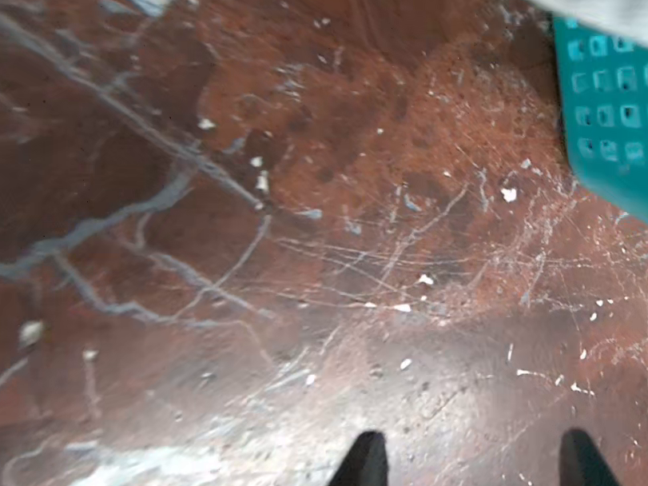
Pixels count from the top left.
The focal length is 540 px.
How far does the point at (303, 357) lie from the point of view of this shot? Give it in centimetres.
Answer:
17.2
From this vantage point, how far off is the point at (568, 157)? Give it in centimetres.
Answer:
18.7
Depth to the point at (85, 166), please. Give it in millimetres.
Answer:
148
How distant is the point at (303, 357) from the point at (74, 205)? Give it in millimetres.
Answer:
70
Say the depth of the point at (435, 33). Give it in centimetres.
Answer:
16.8
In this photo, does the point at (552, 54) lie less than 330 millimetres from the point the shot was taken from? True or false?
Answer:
true
